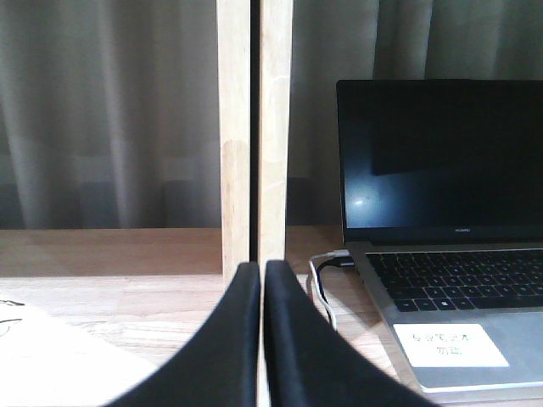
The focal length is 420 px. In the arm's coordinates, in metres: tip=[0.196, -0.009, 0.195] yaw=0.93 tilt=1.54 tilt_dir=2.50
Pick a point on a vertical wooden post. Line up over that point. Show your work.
Vertical wooden post: at (273, 136)
Going straight down, the gripper lands: below the image
Offset right in the image ≈ 0.010 m
Offset up in the image ≈ 0.149 m
Image right, in the arm's axes = (cos(yaw), sin(yaw)) = (cos(0.93), sin(0.93)) = (0.598, 0.802)
Image up, in the arm's axes = (-sin(yaw), cos(yaw)) = (-0.802, 0.598)
Move = offset right × image right + offset up × image up = 0.010 × (0.598, 0.802) + 0.149 × (-0.802, 0.598) = (-0.114, 0.097) m
Goal = tip + move = (0.196, -0.009) + (-0.114, 0.097) = (0.082, 0.088) m
Length of the move = √((-0.114)² + 0.097²) = 0.150 m
Lined up already (within 0.02 m)? 0.150 ≥ 0.02, so no
